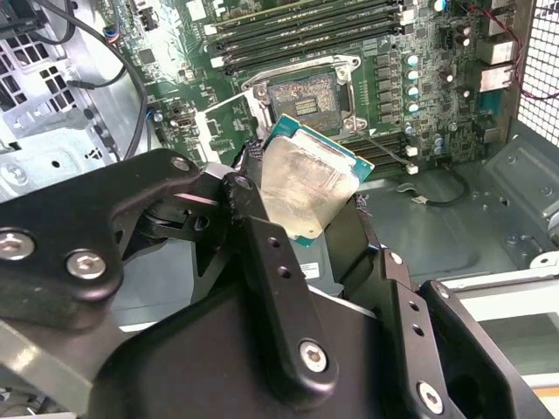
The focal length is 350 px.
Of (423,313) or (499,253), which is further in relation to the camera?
(499,253)

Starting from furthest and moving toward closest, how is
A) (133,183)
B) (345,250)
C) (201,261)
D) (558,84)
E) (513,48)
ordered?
(513,48), (558,84), (345,250), (201,261), (133,183)

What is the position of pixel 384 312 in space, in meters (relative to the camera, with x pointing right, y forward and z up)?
(0.028, 0.092, -0.028)

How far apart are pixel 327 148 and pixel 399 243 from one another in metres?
0.170

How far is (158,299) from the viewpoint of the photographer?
28.0 centimetres

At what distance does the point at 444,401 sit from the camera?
68 millimetres

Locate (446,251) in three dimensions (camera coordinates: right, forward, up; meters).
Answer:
(0.127, 0.259, -0.033)

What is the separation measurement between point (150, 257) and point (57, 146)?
0.135 m

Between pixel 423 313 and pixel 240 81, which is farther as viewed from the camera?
pixel 240 81

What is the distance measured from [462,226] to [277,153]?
0.208 m

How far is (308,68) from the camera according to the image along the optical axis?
0.288 meters

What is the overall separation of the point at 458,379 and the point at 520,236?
0.200 meters

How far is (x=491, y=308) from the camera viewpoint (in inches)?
9.30

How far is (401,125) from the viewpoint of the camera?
317 millimetres

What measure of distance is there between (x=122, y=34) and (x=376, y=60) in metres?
0.208

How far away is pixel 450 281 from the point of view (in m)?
0.226

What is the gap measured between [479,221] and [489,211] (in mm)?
13

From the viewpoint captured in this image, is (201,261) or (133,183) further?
(201,261)

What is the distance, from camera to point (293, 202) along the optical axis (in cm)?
15.0

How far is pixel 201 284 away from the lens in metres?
0.102

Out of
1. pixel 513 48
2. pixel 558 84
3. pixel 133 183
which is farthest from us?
pixel 513 48

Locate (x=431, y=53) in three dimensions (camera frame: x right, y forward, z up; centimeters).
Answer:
(12.6, 28.1, 12.6)

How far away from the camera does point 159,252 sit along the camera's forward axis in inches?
13.47
